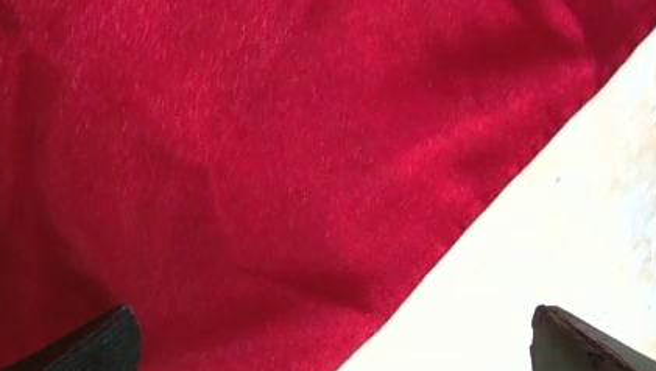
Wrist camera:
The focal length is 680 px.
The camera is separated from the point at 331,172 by 17.2 centimeters.
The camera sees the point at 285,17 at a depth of 15.6 centimeters.
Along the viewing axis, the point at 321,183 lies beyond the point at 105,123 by 3.2 centimeters.
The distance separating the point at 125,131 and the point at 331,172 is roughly 5.3 centimeters.
